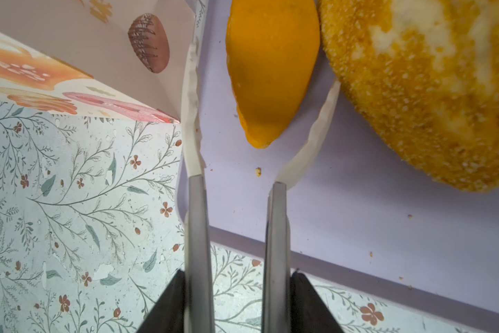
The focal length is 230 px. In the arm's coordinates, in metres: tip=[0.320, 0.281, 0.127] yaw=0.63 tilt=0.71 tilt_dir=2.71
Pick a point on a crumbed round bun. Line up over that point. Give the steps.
Crumbed round bun: pixel (450, 70)
Where the gripper would land: (238, 286)
Offset right in the image ≈ 0.091 m
Offset up in the image ≈ 0.088 m
Image right, in the arm's axes = (cos(yaw), sin(yaw)) = (cos(0.63), sin(0.63)) = (0.808, 0.589)
Image up, in the arm's axes = (-sin(yaw), cos(yaw)) = (-0.589, 0.808)
Move = offset right · image right + offset up · image up = 0.091 · (0.808, 0.589) + 0.088 · (-0.589, 0.808) = (0.022, 0.125) m
New position = tip + move = (0.320, 0.281) + (0.022, 0.125) = (0.342, 0.406) m
Length of the move = √(0.022² + 0.125²) = 0.127 m
Lined up before the move (within 0.02 m)? 0.127 ≥ 0.02, so no
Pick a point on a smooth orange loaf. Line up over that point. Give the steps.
Smooth orange loaf: pixel (272, 49)
Where the gripper would land: (238, 286)
Offset right in the image ≈ 0.003 m
Offset up in the image ≈ 0.126 m
Image right, in the arm's axes = (cos(yaw), sin(yaw)) = (cos(0.63), sin(0.63)) = (0.808, 0.589)
Image up, in the arm's axes = (-sin(yaw), cos(yaw)) = (-0.589, 0.808)
Move = offset right · image right + offset up · image up = 0.003 · (0.808, 0.589) + 0.126 · (-0.589, 0.808) = (-0.072, 0.104) m
New position = tip + move = (0.320, 0.281) + (-0.072, 0.104) = (0.248, 0.385) m
Length of the move = √((-0.072)² + 0.104²) = 0.126 m
Lined up before the move (within 0.02 m)? 0.126 ≥ 0.02, so no
